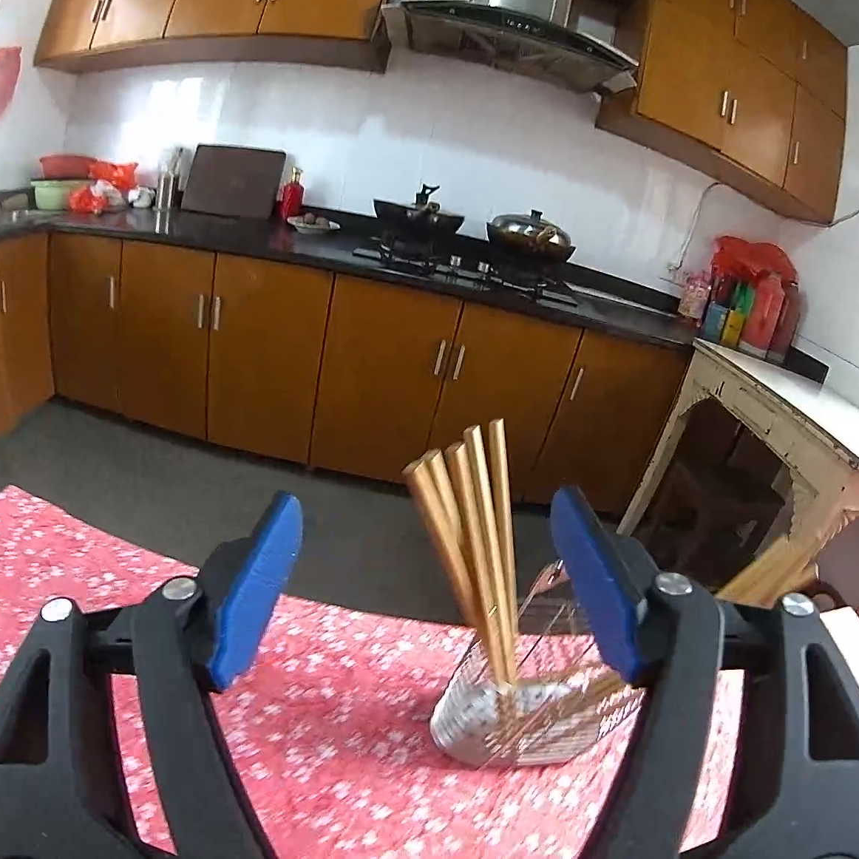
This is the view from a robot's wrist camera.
Actual length of the pot near x=525, y=236, please. Answer in centimeters.
28 cm.
Depth reading at the pot near x=525, y=236? Answer in centimeters.
141 cm.
